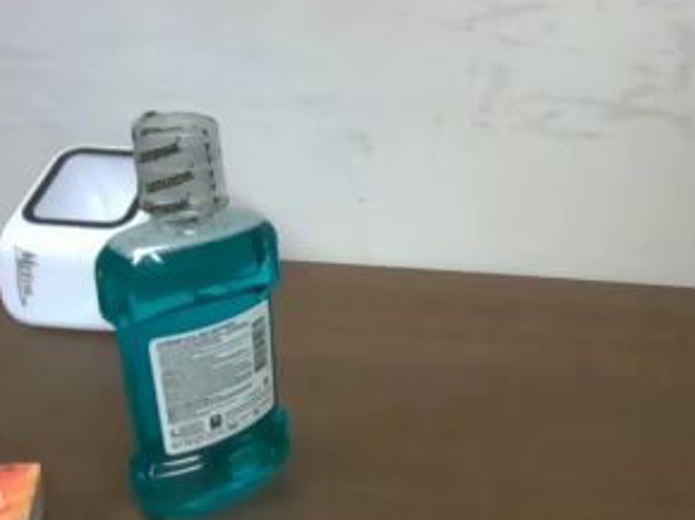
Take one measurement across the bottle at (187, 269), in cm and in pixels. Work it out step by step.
Actual size ≈ 17.2 cm
Opposite edges: (178, 114), (203, 513)
Size in pixels = √((203 − 178)² + (513 − 114)²) = 400 px
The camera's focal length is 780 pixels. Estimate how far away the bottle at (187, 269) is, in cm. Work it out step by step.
Depth = focal length × actual size / size in pixels = 780 × 17.2 / 400 = 33.5 cm
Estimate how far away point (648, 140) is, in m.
0.588
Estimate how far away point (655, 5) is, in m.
0.543
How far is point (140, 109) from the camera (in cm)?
58.6
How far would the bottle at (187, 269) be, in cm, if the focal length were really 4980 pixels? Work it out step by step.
Depth = focal length × actual size / size in pixels = 4980 × 17.2 / 400 = 214.1 cm
